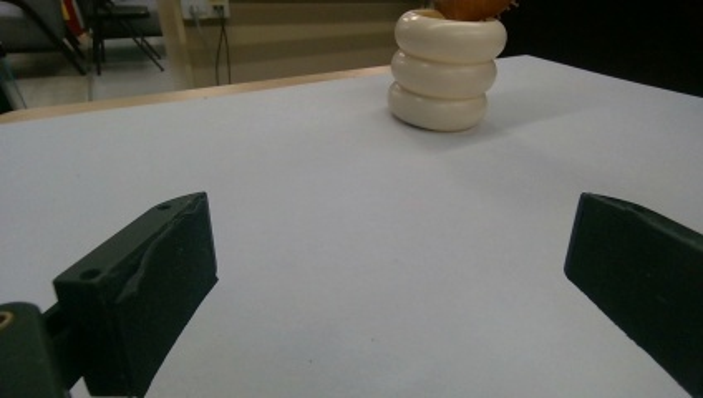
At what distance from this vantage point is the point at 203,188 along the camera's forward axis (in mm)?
255

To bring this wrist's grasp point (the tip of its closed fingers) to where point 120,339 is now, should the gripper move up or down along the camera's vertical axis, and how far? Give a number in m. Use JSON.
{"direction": "down", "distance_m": 0.021}

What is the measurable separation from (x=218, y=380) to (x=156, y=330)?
9.2 centimetres

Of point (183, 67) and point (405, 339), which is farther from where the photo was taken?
point (183, 67)

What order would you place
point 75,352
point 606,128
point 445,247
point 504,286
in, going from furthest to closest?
1. point 606,128
2. point 445,247
3. point 504,286
4. point 75,352

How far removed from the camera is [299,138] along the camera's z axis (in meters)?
0.33

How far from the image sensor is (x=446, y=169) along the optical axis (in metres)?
0.30

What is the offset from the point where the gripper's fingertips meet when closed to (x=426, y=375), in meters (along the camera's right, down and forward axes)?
(0.022, 0.072, 0.038)

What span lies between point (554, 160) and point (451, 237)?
0.17 metres

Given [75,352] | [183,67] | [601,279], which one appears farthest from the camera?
[183,67]

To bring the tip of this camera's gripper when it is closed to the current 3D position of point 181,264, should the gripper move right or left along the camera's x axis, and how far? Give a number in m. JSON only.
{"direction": "left", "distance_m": 0.045}

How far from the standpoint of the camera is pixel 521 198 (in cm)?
26.8

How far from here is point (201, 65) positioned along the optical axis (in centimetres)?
146.0

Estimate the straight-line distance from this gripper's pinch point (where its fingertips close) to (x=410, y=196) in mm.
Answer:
154

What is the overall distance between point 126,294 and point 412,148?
11.42 inches

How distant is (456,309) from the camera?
7.05 inches

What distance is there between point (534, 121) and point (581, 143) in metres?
0.06

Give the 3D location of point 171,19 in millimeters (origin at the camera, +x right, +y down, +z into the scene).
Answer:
(-713, -714, 1413)

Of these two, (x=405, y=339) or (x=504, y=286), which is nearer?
(x=405, y=339)

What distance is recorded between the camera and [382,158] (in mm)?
308

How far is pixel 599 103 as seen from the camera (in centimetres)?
46.1

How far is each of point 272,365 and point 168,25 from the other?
1.79 m

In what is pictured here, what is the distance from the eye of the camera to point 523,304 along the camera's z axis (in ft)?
0.60

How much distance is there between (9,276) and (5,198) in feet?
0.28

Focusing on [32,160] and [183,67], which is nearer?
[32,160]

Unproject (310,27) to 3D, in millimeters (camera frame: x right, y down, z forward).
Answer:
(-178, -751, 1564)

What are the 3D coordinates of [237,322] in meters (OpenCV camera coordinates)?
(-0.053, 0.057, 0.167)
